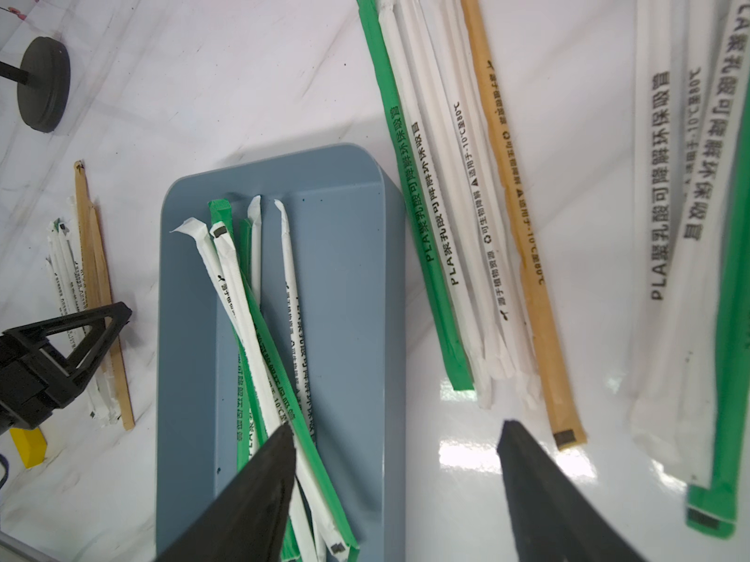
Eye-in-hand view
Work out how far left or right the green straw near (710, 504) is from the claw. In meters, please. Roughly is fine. 0.12m right, approximately.
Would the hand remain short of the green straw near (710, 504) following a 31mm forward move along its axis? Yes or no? No
